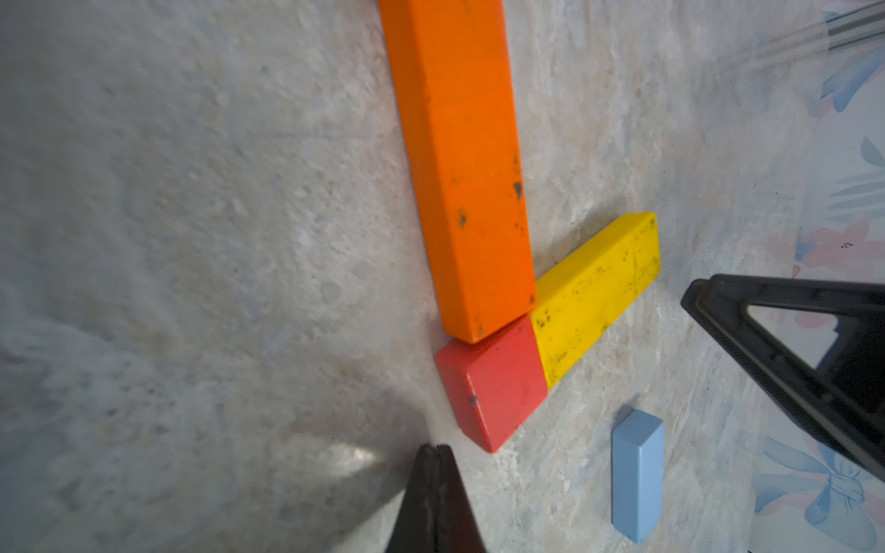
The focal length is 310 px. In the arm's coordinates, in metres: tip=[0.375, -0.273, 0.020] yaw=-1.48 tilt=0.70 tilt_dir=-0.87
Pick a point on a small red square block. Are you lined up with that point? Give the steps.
Small red square block: pixel (498, 379)
Where the gripper would land if lowered straight down: (428, 449)
Offset right in the image: about 0.014 m
Offset up in the image: about 0.024 m
Image right, in the arm's axes = (cos(yaw), sin(yaw)) = (cos(-1.48), sin(-1.48)) = (0.091, -0.996)
Image up, in the arm's axes = (-sin(yaw), cos(yaw)) = (0.996, 0.091)
Move = offset right * image right + offset up * image up = 0.014 * (0.091, -0.996) + 0.024 * (0.996, 0.091) = (0.025, -0.012) m
Goal = tip + move = (0.375, -0.273) + (0.025, -0.012) = (0.400, -0.285) m
Distance to move = sqrt(0.025^2 + (-0.012)^2) = 0.028 m
Lined up (within 0.02 m)? 0.028 >= 0.02, so no
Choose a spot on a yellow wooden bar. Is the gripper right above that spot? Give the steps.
Yellow wooden bar: pixel (594, 287)
Where the gripper would land if lowered straight down: (428, 449)
Offset right in the image: about 0.064 m
Offset up in the image: about 0.045 m
Image right, in the arm's axes = (cos(yaw), sin(yaw)) = (cos(-1.48), sin(-1.48)) = (0.091, -0.996)
Image up, in the arm's axes = (-sin(yaw), cos(yaw)) = (0.996, 0.091)
Move = offset right * image right + offset up * image up = 0.064 * (0.091, -0.996) + 0.045 * (0.996, 0.091) = (0.051, -0.060) m
Goal = tip + move = (0.375, -0.273) + (0.051, -0.060) = (0.426, -0.333) m
Distance to move = sqrt(0.051^2 + (-0.060)^2) = 0.079 m
Lined up (within 0.02 m)? 0.079 >= 0.02, so no
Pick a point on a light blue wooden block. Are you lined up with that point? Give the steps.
Light blue wooden block: pixel (637, 479)
Where the gripper would land if lowered straight down: (428, 449)
Offset right in the image: about 0.123 m
Offset up in the image: about -0.054 m
Image right, in the arm's axes = (cos(yaw), sin(yaw)) = (cos(-1.48), sin(-1.48)) = (0.091, -0.996)
Image up, in the arm's axes = (-sin(yaw), cos(yaw)) = (0.996, 0.091)
Move = offset right * image right + offset up * image up = 0.123 * (0.091, -0.996) + (-0.054) * (0.996, 0.091) = (-0.043, -0.127) m
Goal = tip + move = (0.375, -0.273) + (-0.043, -0.127) = (0.332, -0.400) m
Distance to move = sqrt((-0.043)^2 + (-0.127)^2) = 0.134 m
Lined up (within 0.02 m)? 0.134 >= 0.02, so no
